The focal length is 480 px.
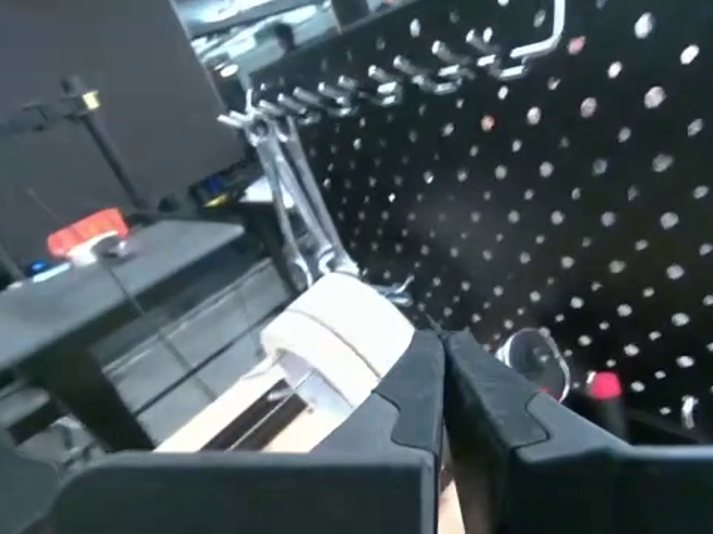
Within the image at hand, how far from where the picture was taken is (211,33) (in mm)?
3222

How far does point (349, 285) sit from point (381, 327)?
0.039 meters

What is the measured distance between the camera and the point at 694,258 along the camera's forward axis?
0.185 meters

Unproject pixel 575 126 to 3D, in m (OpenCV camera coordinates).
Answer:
(0.092, -0.059, 0.194)

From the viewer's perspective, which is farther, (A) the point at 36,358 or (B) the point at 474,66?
(A) the point at 36,358

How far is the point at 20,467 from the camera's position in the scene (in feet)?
1.674

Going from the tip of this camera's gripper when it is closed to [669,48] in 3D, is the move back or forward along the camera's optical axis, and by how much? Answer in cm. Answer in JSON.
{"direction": "forward", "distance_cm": 4.7}

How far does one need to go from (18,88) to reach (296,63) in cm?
310.1

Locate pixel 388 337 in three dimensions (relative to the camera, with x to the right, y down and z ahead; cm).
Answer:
(2.1, 4.5, 30.6)

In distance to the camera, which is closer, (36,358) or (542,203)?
(542,203)

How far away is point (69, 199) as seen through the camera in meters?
2.595

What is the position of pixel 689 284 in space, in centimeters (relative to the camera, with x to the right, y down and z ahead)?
(14.2, 0.7, 19.2)

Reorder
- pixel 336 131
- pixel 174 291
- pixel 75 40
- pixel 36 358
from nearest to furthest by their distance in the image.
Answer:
pixel 336 131 < pixel 36 358 < pixel 174 291 < pixel 75 40

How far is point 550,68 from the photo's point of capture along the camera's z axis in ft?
0.618

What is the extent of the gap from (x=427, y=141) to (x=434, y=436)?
220 millimetres

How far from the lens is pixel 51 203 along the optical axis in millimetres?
2564

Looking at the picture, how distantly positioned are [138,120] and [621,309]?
10.938 feet

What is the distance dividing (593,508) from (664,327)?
0.214 m

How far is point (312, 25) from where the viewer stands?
359.1 cm

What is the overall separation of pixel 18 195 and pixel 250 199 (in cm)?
117.3

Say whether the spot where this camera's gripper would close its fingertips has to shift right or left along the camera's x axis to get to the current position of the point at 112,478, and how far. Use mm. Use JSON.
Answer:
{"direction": "left", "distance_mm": 38}

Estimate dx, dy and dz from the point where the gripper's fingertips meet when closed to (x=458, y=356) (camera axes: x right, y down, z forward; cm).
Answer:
(-0.2, -0.2, -2.1)

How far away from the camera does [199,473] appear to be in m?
0.036

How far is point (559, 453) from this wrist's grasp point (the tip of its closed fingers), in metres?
0.054

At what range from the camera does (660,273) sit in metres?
0.200

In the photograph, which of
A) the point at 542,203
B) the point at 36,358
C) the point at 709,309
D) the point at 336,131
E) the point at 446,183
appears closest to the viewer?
the point at 709,309

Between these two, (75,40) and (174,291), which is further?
(75,40)
